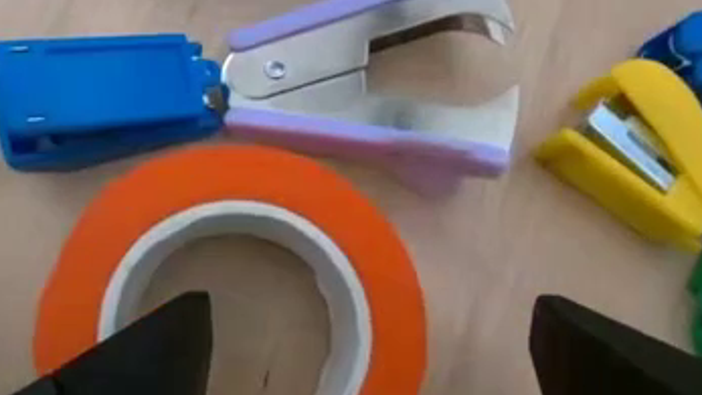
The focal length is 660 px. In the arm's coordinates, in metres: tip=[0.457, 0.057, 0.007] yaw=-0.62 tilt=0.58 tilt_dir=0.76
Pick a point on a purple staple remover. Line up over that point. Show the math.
Purple staple remover: at (312, 55)
Spot straight below the gripper: (380, 326)
Gap right in the picture ≈ -0.011 m
Gap up in the picture ≈ 0.051 m
Picture right, in the arm's axes = (cos(yaw), sin(yaw)) = (cos(-0.62), sin(-0.62)) = (0.814, -0.581)
Picture up, in the arm's axes = (-sin(yaw), cos(yaw)) = (0.581, 0.814)
Move = gap right × picture right + gap up × picture up = -0.011 × (0.814, -0.581) + 0.051 × (0.581, 0.814) = (0.021, 0.048) m
Goal = tip + move = (0.457, 0.057) + (0.021, 0.048) = (0.478, 0.105) m
Distance to move = √(0.021² + 0.048²) = 0.052 m
Lined up to begin with (within 0.02 m)? 0.052 ≥ 0.02, so no
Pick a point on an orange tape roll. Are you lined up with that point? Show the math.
Orange tape roll: at (233, 331)
Spot straight below the gripper: (380, 326)
Gap right in the picture ≈ -0.024 m
Gap up in the picture ≈ 0.000 m
Picture right, in the arm's axes = (cos(yaw), sin(yaw)) = (cos(-0.62), sin(-0.62)) = (0.814, -0.581)
Picture up, in the arm's axes = (-sin(yaw), cos(yaw)) = (0.581, 0.814)
Move = gap right × picture right + gap up × picture up = -0.024 × (0.814, -0.581) + 0.000 × (0.581, 0.814) = (-0.020, 0.014) m
Goal = tip + move = (0.457, 0.057) + (-0.020, 0.014) = (0.437, 0.071) m
Distance to move = √((-0.020)² + 0.014²) = 0.024 m
Lined up (within 0.02 m)? 0.024 ≥ 0.02, so no
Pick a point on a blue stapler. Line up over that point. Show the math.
Blue stapler: at (96, 98)
Spot straight below the gripper: (380, 326)
Gap right in the picture ≈ -0.048 m
Gap up in the picture ≈ 0.037 m
Picture right, in the arm's axes = (cos(yaw), sin(yaw)) = (cos(-0.62), sin(-0.62)) = (0.814, -0.581)
Picture up, in the arm's axes = (-sin(yaw), cos(yaw)) = (0.581, 0.814)
Move = gap right × picture right + gap up × picture up = -0.048 × (0.814, -0.581) + 0.037 × (0.581, 0.814) = (-0.018, 0.058) m
Goal = tip + move = (0.457, 0.057) + (-0.018, 0.058) = (0.439, 0.115) m
Distance to move = √((-0.018)² + 0.058²) = 0.061 m
Lined up to begin with (within 0.02 m)? 0.061 ≥ 0.02, so no
